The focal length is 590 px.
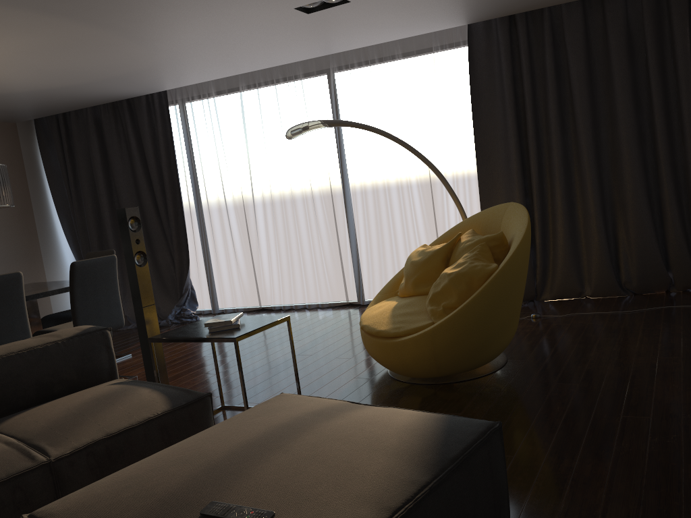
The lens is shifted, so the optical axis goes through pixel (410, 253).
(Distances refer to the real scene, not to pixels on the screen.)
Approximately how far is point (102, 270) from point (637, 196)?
4.22 metres

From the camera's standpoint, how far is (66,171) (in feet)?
23.4

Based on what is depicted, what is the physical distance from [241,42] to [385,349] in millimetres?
2885

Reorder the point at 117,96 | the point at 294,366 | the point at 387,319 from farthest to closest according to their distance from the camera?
the point at 117,96
the point at 387,319
the point at 294,366

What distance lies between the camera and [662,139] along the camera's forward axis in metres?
4.80

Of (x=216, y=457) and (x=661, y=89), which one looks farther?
(x=661, y=89)

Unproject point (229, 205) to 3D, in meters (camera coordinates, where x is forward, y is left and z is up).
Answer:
(6.65, 2.04, 0.54)

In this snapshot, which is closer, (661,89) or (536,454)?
(536,454)

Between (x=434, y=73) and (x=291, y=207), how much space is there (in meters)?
2.11

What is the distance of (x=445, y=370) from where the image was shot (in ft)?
10.9

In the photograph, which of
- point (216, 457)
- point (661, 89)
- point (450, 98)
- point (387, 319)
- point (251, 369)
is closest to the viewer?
point (216, 457)

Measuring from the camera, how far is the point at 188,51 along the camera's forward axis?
4836 mm

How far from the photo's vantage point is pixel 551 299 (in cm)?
545

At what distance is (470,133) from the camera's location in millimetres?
5704

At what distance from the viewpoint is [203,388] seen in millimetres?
4074

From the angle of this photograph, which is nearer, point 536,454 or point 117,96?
point 536,454

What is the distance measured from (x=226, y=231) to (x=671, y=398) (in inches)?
204

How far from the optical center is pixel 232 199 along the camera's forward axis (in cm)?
669

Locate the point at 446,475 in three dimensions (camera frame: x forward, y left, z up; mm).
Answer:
(1672, -100, -628)

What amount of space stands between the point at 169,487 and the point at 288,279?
16.3 feet

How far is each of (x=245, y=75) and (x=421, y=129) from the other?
6.88ft

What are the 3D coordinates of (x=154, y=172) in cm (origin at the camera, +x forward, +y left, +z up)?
(671, 289, 91)

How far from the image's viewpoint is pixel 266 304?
6709 mm
